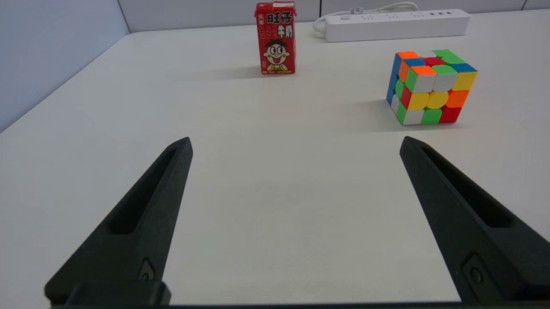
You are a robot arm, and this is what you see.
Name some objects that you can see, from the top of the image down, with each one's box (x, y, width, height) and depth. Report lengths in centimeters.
1. red milk carton: [254, 2, 42, 72], 34.8 cm
2. white power strip: [325, 9, 146, 33], 46.2 cm
3. colorful rubik's cube: [387, 49, 90, 76], 25.5 cm

